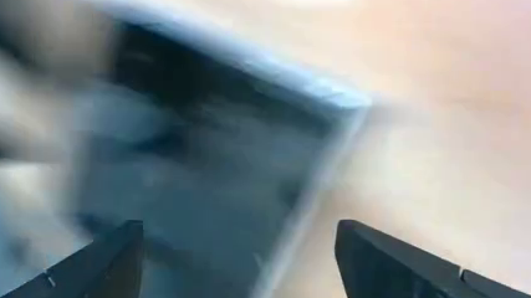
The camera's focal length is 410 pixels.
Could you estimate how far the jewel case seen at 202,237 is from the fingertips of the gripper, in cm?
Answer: 7 cm
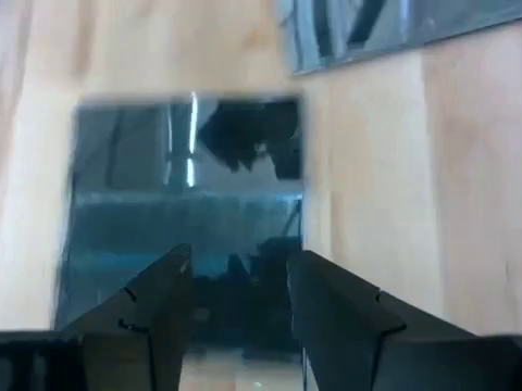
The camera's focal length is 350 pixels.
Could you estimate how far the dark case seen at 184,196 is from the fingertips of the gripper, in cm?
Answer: 8 cm
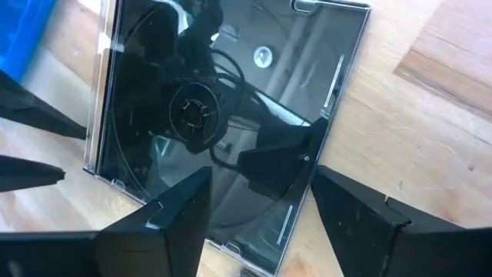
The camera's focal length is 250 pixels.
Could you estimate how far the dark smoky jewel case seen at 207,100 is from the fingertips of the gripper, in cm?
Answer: 5 cm
